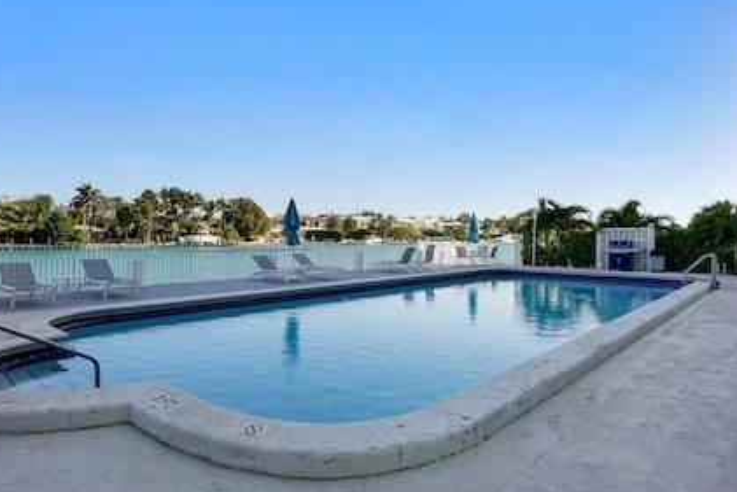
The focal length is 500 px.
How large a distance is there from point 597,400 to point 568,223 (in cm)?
1664

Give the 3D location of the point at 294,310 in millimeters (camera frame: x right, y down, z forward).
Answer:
(-1529, 1333, 10338)

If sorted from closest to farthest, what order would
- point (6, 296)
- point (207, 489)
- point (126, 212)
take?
point (207, 489) → point (6, 296) → point (126, 212)

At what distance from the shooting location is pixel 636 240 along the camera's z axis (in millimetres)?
18125

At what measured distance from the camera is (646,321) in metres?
7.22

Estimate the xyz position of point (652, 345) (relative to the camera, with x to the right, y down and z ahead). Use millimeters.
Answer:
(3409, 1203, 6335)

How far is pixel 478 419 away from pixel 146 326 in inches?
265

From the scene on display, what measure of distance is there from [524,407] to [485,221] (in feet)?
216

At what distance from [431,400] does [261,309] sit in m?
5.78

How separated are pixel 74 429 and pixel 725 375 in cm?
556

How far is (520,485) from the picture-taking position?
8.66ft

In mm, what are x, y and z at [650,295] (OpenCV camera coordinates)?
(7392, 1287, 13805)

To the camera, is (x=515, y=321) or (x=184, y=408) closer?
(x=184, y=408)

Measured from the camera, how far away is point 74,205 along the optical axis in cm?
5807

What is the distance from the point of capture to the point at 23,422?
3155 mm

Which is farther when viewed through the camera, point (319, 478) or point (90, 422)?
point (90, 422)

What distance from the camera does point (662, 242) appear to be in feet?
59.2

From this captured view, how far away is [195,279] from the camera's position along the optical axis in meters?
13.5

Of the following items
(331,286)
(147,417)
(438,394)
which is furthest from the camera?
(331,286)

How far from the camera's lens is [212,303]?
32.3 ft

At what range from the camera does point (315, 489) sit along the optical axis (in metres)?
2.56

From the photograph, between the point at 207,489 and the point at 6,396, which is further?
the point at 6,396

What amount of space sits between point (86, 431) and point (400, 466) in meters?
2.07
